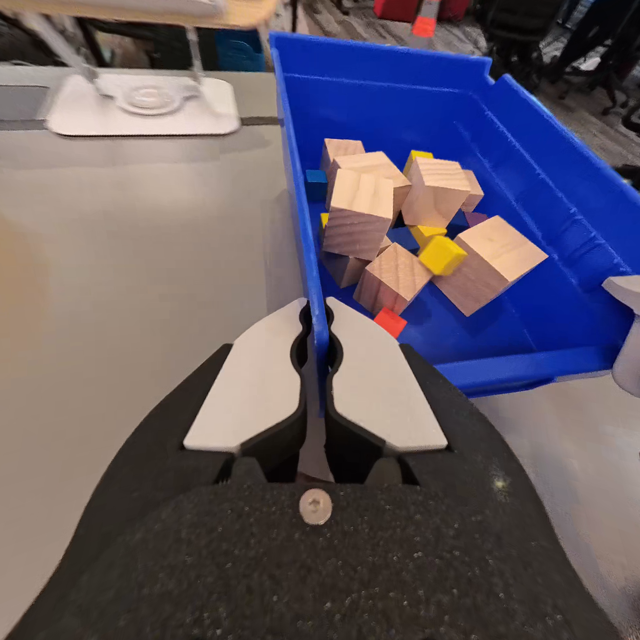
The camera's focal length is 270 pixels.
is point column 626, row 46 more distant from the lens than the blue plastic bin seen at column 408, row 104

Yes

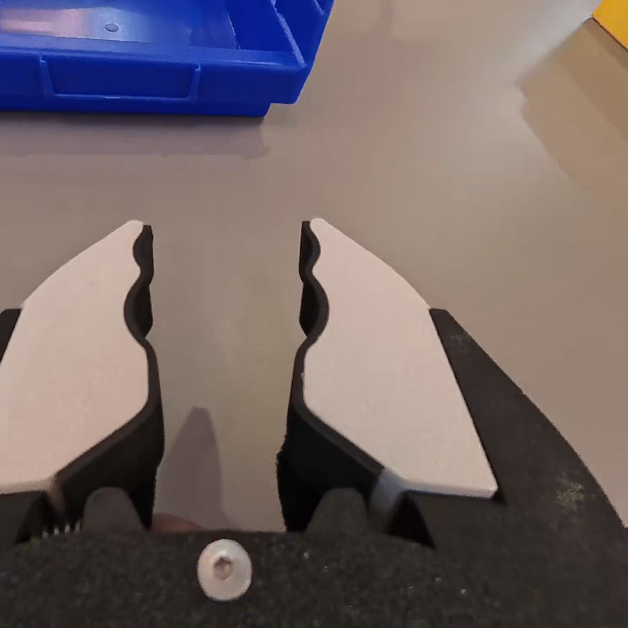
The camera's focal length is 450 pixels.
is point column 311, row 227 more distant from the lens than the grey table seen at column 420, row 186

No

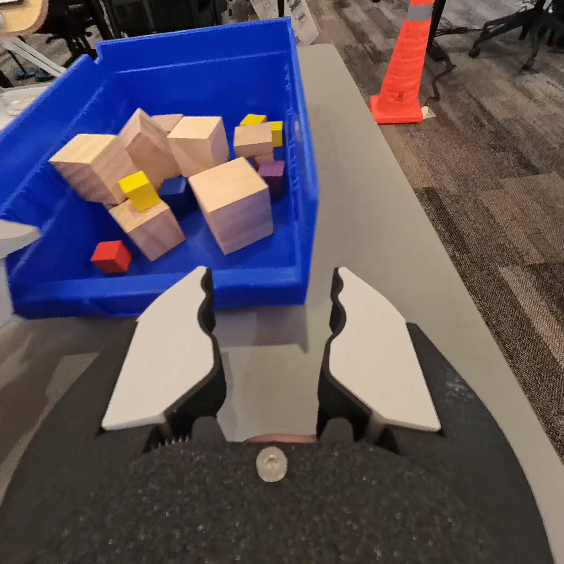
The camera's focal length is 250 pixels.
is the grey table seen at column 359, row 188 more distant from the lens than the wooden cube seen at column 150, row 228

Yes

